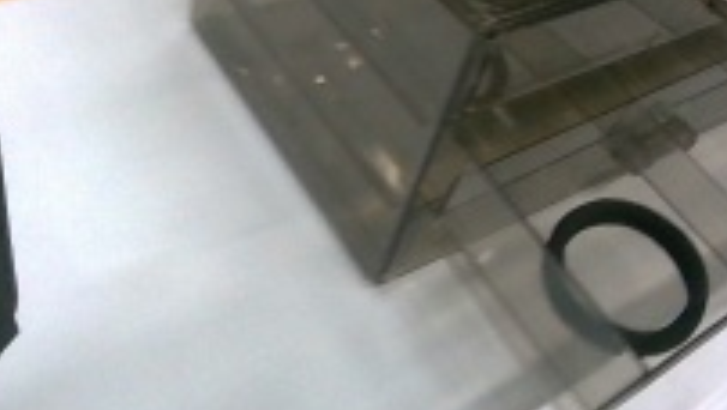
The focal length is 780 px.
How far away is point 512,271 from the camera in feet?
0.65

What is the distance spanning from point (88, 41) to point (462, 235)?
0.538ft

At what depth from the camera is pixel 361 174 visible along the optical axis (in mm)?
226

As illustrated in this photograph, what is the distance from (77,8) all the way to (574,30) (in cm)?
19.6

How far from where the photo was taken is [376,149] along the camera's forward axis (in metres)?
0.21

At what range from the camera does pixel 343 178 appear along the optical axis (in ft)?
0.77

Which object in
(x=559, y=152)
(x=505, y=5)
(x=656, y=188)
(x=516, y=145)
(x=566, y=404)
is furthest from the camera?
(x=656, y=188)

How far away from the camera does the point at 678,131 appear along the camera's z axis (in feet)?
0.96

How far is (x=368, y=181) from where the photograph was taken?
22.4 centimetres

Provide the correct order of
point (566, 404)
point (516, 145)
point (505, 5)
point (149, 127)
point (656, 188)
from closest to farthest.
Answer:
1. point (505, 5)
2. point (566, 404)
3. point (516, 145)
4. point (149, 127)
5. point (656, 188)

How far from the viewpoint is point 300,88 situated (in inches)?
9.46

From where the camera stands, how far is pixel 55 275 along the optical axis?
228 millimetres

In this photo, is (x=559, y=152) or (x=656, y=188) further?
(x=656, y=188)

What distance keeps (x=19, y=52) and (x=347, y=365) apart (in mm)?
163

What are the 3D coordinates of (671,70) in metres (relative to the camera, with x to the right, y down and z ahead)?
(0.096, -0.043, 0.248)

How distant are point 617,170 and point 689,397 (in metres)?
0.08

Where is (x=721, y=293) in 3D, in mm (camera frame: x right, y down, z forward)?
(120, 29, 273)

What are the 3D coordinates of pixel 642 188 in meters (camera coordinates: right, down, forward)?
(0.101, -0.006, 0.291)

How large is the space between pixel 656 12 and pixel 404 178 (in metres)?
0.08

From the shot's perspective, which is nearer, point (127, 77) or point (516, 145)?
point (516, 145)

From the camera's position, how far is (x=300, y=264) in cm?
24.7

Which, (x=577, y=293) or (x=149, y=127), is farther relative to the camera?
(x=149, y=127)

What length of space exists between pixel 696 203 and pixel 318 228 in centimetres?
14.3
